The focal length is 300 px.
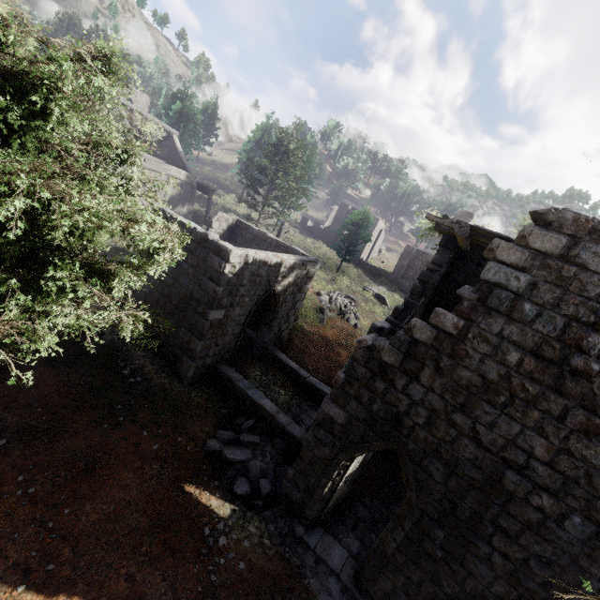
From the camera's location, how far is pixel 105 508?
655 cm

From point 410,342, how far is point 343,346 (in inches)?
499

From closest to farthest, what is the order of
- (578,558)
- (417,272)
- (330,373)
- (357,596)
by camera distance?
(578,558), (357,596), (330,373), (417,272)

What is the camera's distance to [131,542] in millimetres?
6273

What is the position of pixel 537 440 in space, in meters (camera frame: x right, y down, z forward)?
(4.36, 2.57, 5.50)

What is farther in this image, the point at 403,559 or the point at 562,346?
the point at 403,559

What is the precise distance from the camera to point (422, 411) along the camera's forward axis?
21.4 feet

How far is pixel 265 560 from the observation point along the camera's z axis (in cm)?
732

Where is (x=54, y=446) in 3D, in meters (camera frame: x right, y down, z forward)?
(-5.81, 3.48, 7.11)

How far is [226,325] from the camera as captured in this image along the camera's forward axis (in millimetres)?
10930

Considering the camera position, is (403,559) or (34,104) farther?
(403,559)

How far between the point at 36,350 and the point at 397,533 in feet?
36.5

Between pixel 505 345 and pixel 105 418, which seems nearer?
pixel 505 345

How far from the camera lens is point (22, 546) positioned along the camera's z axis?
5562 millimetres

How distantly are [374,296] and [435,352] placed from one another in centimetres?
2676

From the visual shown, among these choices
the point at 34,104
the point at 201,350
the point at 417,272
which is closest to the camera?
the point at 34,104

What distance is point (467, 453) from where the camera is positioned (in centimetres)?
611

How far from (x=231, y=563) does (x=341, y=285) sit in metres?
24.7

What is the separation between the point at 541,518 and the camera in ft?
18.1

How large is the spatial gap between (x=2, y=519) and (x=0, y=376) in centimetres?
389

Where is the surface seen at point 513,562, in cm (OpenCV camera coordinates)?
(412, 508, 580)

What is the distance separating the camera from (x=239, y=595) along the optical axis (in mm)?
6324

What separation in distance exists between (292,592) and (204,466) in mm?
3627
